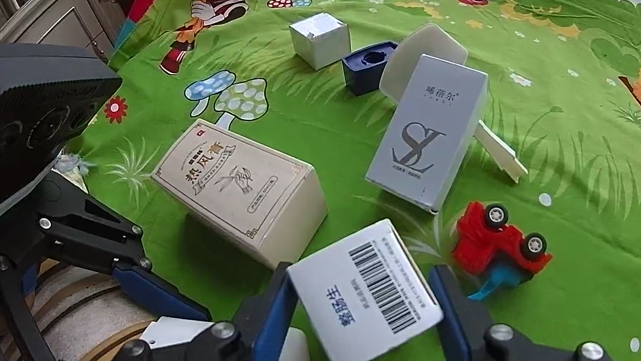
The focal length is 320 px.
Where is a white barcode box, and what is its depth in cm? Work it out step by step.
Pixel: (366, 297)
Edges: (311, 322), (418, 268)
Size in the image = sqrt((418 - 311)^2 + (322 - 268)^2) = 120 px
True size: about 3.8 cm
Distance from the camera = focal length * true size / size in the image = 320 * 3.8 / 120 = 10.1 cm
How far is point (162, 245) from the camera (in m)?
0.194
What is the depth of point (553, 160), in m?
0.206
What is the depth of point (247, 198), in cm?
15.1
